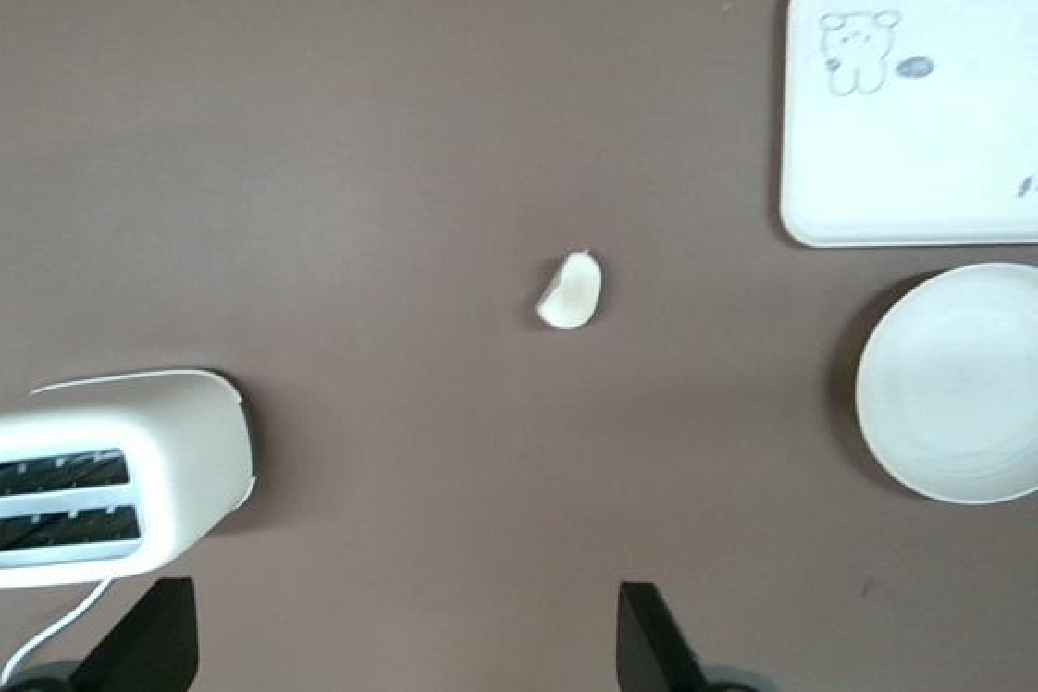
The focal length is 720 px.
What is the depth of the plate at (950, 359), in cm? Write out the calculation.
Actual size ≈ 19.2 cm
Edge pixels: (947, 272), (947, 500)
Apparent size = 500 - 272 = 228 px
Distance = focal length × actual size / apparent size = 720 × 19.2 / 228 = 60.6 cm
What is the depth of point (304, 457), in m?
0.66
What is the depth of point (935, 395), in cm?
60.3
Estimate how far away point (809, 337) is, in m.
0.61
